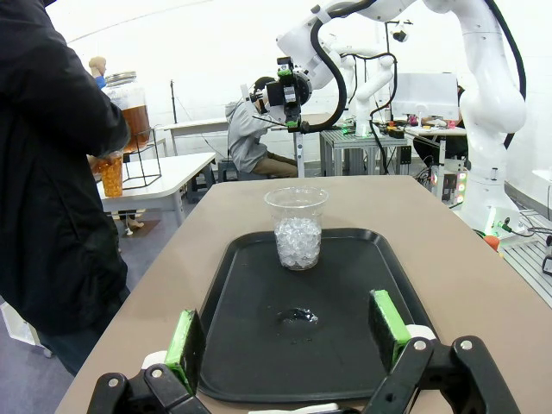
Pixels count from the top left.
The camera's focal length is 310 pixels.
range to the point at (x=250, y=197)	77.6 cm
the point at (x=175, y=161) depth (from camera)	124.9 cm
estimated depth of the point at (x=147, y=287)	43.7 cm
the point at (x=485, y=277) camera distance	38.5 cm
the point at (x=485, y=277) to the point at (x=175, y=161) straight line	117.2 cm
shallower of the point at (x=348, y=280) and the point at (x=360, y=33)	The point at (x=348, y=280)
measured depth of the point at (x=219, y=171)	341.9 cm
